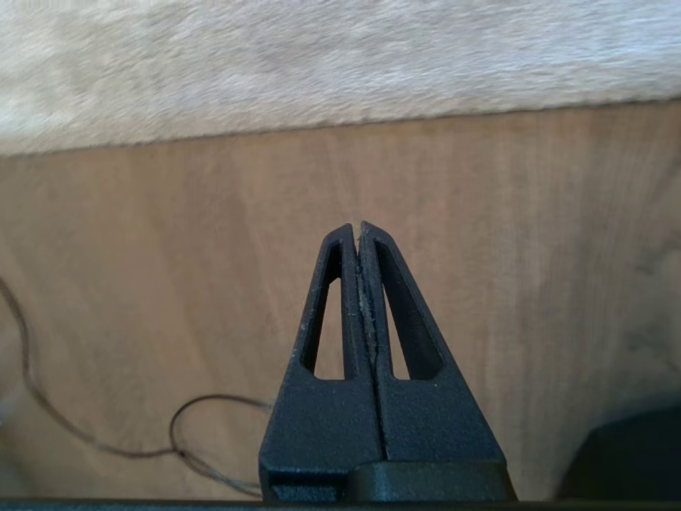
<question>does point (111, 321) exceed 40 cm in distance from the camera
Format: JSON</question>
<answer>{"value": true}</answer>
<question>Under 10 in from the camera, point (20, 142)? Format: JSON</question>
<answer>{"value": false}</answer>
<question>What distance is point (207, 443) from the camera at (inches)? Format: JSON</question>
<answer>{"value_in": 30.5}</answer>
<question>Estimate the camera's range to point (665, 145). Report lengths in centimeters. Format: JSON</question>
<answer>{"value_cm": 39.4}</answer>
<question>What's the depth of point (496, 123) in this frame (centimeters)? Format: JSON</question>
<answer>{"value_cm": 41.7}</answer>
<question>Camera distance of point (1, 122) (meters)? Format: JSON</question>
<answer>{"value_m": 0.547}</answer>
